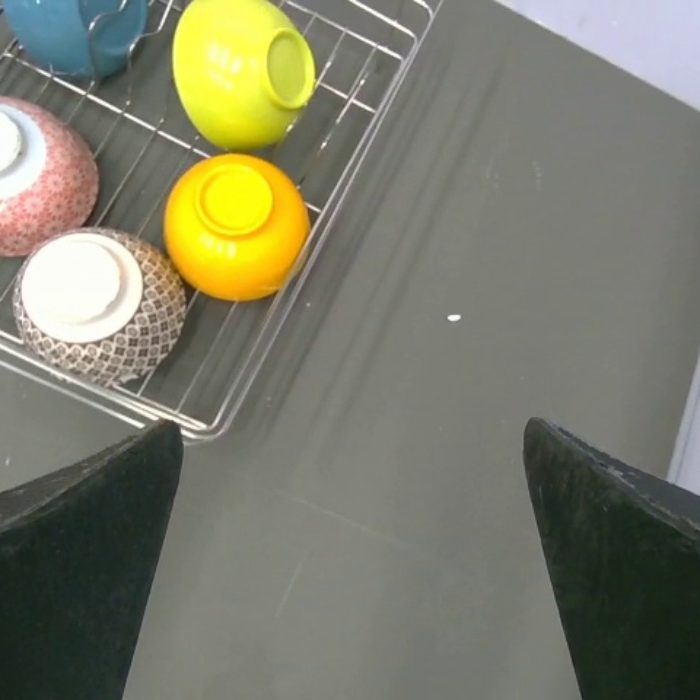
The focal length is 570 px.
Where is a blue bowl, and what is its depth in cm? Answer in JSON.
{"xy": [50, 28], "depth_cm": 39.2}
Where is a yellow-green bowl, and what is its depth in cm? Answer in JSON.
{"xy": [241, 57], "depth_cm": 38.8}
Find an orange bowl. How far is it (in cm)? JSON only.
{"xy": [238, 225], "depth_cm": 38.9}
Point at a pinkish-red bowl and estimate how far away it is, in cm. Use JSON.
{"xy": [8, 174], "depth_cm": 36.9}
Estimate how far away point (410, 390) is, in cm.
47.2
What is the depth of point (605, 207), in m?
0.546
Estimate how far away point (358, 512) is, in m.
0.444
